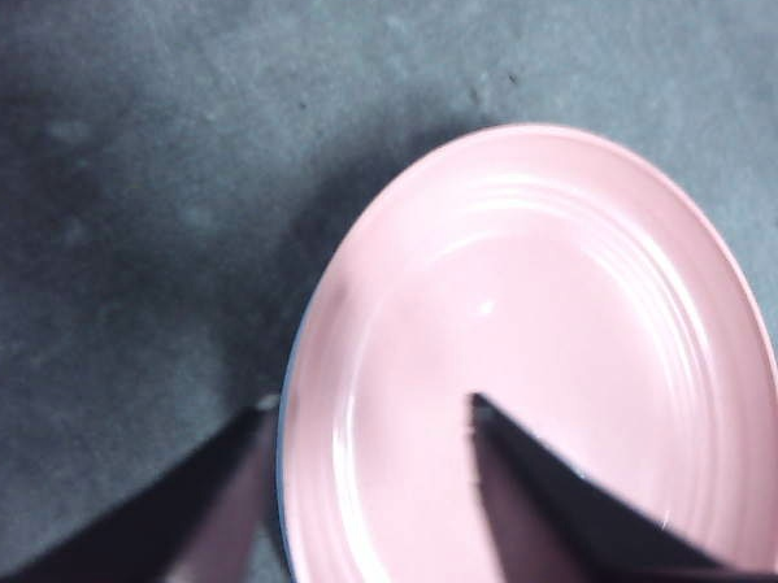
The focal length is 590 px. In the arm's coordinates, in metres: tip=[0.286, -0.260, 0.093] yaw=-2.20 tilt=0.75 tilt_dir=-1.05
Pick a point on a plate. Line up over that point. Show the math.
Plate: pixel (372, 403)
Where the gripper would land: (314, 427)
Error right in the image ≈ 0.021 m
Error up in the image ≈ 0.008 m
Image right, in the arm's axes = (cos(yaw), sin(yaw)) = (cos(-2.20), sin(-2.20)) = (-0.589, -0.808)
Image up, in the arm's axes = (-sin(yaw), cos(yaw)) = (0.808, -0.589)
Move = error right × image right + error up × image up = 0.021 × (-0.589, -0.808) + 0.008 × (0.808, -0.589) = (-0.006, -0.022) m
Target = tip + move = (0.286, -0.260) + (-0.006, -0.022) = (0.280, -0.282) m
Distance to move = √((-0.006)² + (-0.022)²) = 0.023 m
Lined up to begin with (within 0.02 m)? 0.023 ≥ 0.02, so no
